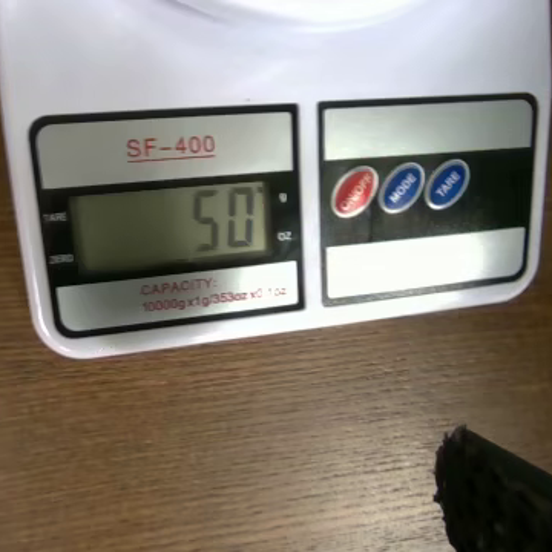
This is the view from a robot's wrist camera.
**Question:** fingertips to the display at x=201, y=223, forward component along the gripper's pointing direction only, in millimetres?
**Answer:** 54

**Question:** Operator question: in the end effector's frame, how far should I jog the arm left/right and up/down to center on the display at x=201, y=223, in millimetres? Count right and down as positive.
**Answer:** (-3, -27)

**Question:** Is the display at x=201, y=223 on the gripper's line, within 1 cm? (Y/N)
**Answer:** N.

